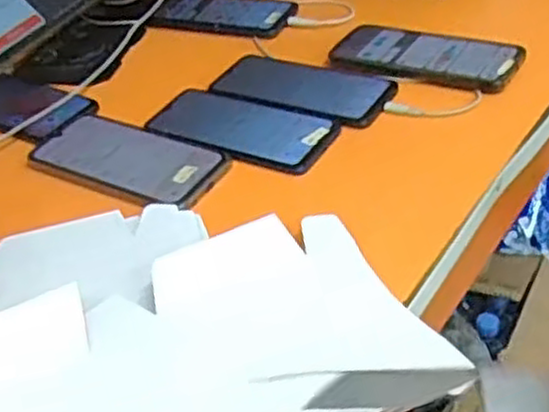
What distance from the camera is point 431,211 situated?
55.9 centimetres

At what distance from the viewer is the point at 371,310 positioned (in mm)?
474

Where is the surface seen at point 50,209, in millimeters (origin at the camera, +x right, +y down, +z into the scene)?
(-176, 3, 591)

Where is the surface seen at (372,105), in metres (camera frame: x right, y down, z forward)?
(0.085, -0.087, 0.661)

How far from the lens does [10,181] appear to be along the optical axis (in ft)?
2.06

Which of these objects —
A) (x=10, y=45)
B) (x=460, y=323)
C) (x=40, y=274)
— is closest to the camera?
(x=40, y=274)

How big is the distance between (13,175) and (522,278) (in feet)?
2.64

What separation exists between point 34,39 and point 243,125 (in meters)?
0.23

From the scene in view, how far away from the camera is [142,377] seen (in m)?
0.45

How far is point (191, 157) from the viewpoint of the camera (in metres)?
0.63

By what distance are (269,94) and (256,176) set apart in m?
0.12

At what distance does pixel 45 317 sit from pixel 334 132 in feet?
0.95

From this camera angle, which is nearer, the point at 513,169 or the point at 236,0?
the point at 513,169

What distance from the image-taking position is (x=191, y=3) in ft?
2.81

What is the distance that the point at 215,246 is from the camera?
502 mm

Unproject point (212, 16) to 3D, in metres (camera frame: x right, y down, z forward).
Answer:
(-0.068, -0.207, 0.828)

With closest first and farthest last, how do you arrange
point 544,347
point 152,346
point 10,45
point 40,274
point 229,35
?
point 152,346, point 40,274, point 10,45, point 229,35, point 544,347

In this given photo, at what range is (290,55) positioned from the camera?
0.75 meters

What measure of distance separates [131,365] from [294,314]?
0.344 ft

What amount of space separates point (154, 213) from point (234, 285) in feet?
0.38

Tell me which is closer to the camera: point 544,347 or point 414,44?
point 414,44

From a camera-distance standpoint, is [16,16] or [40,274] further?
[16,16]

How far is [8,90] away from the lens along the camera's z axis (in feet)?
2.48
